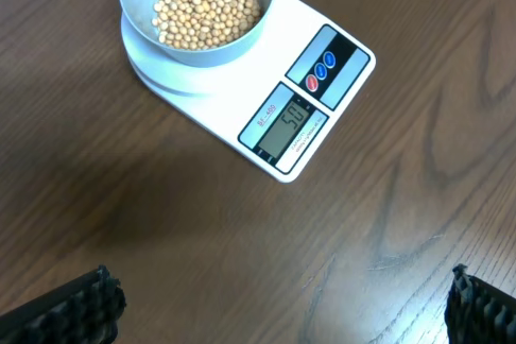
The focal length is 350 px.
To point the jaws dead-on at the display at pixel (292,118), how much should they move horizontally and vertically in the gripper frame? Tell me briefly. Move 0.5 cm to the right and 2.0 cm down.
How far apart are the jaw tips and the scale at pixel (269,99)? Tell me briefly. approx 23.4 cm
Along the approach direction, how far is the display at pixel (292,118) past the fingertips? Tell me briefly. Roughly 22.7 cm ahead of the tips.
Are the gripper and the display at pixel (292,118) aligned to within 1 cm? No
